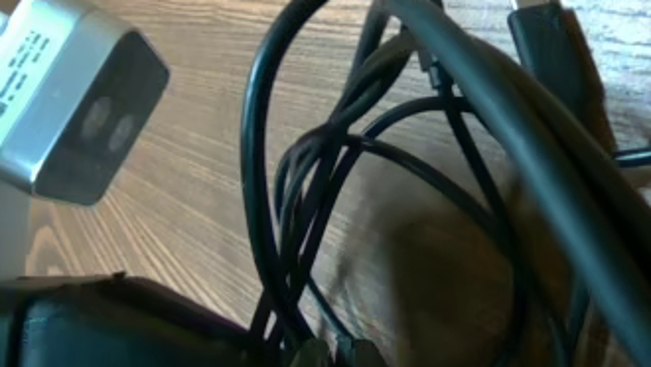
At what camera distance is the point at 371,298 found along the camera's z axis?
19.9 centimetres

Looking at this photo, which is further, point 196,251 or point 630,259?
point 196,251

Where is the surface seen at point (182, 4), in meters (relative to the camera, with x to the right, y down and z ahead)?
(-0.077, -0.097, 0.341)

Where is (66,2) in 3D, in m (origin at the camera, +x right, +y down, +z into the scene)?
(-0.057, -0.040, 0.139)

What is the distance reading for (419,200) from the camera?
18.3cm

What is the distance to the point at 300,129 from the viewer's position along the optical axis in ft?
0.776

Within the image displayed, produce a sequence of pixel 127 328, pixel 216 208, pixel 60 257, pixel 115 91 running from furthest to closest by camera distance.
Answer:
1. pixel 60 257
2. pixel 216 208
3. pixel 115 91
4. pixel 127 328

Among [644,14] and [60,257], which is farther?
[60,257]

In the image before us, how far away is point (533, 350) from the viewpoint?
15.0 cm

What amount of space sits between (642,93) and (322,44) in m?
0.124

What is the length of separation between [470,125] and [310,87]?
0.268 feet

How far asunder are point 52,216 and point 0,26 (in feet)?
1.460

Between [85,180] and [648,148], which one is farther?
[85,180]

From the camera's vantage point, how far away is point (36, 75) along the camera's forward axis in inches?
5.35

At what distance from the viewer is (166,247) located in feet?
1.103

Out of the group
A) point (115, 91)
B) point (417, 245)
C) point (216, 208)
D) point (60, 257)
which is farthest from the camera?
point (60, 257)

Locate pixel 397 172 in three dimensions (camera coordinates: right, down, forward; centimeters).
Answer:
(2.2, -0.4, 19.1)

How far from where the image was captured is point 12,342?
115 millimetres

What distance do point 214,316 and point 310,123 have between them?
8.9 centimetres

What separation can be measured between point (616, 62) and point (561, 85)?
0.012m

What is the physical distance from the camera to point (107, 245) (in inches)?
16.48

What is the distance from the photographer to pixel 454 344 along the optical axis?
170mm

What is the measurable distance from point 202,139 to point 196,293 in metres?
0.072
